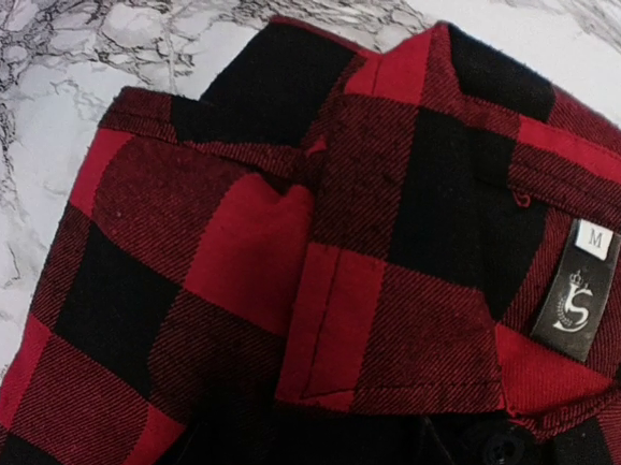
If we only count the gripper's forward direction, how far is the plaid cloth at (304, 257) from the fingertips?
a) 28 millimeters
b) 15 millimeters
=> b) 15 millimeters
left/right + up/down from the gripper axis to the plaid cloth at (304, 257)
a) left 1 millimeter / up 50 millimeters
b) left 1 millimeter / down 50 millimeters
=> a) left 1 millimeter / up 50 millimeters
